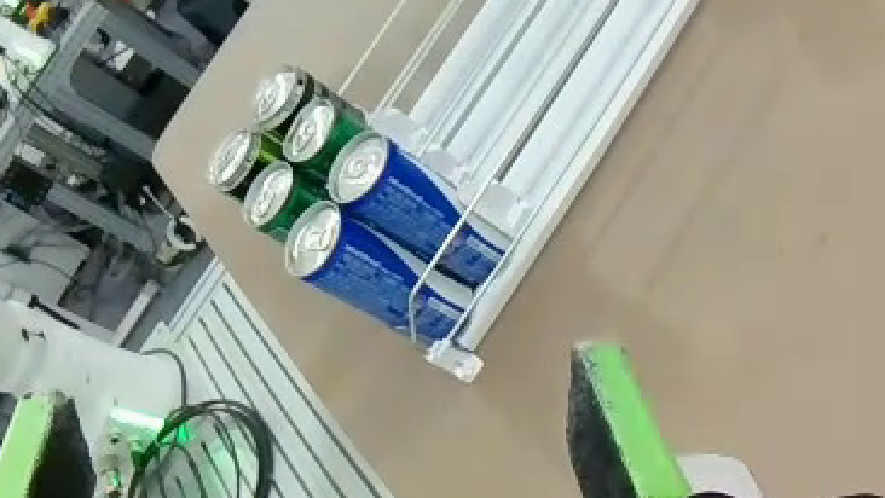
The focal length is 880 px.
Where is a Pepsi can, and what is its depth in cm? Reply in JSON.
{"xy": [332, 250], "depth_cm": 52.7}
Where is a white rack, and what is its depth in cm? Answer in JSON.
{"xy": [525, 73], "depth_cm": 69.4}
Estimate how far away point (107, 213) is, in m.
2.79
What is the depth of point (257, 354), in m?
1.02
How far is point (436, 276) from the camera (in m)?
0.58
